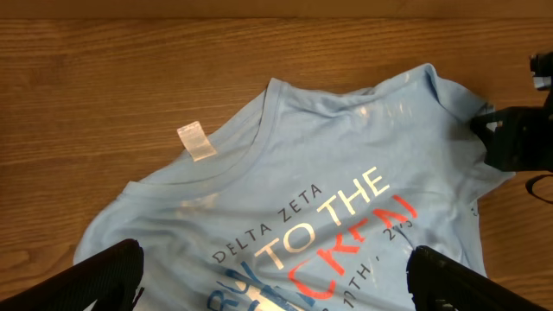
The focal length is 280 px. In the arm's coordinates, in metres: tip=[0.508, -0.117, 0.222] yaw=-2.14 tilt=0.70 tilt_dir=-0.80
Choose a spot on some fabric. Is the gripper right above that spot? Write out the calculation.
Fabric: pixel (279, 225)
Going straight down, the gripper lands at: (236, 230)
Offset right in the picture: about 0.048 m
Offset up in the picture: about 0.006 m
Picture right, in the arm's axes = (cos(yaw), sin(yaw)) = (cos(-2.14), sin(-2.14)) = (-0.539, -0.842)
Picture up, in the arm's axes = (-sin(yaw), cos(yaw)) = (0.842, -0.539)
Move = offset right * picture right + offset up * picture up = 0.048 * (-0.539, -0.842) + 0.006 * (0.842, -0.539) = (-0.021, -0.044) m
Goal = tip + move = (0.508, -0.117) + (-0.021, -0.044) = (0.487, -0.161) m
Distance to move = sqrt((-0.021)^2 + (-0.044)^2) = 0.049 m
Lined up (within 0.02 m)? 0.049 >= 0.02, so no
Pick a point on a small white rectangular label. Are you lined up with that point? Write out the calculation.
Small white rectangular label: pixel (193, 136)
Going straight down, the gripper lands at: (236, 230)
Offset right in the picture: about -0.054 m
Offset up in the picture: about 0.105 m
Picture right, in the arm's axes = (cos(yaw), sin(yaw)) = (cos(-2.14), sin(-2.14)) = (-0.539, -0.842)
Picture up, in the arm's axes = (-sin(yaw), cos(yaw)) = (0.842, -0.539)
Move = offset right * picture right + offset up * picture up = -0.054 * (-0.539, -0.842) + 0.105 * (0.842, -0.539) = (0.118, -0.011) m
Goal = tip + move = (0.508, -0.117) + (0.118, -0.011) = (0.626, -0.128) m
Distance to move = sqrt(0.118^2 + (-0.011)^2) = 0.119 m
Lined up (within 0.02 m)? 0.119 >= 0.02, so no
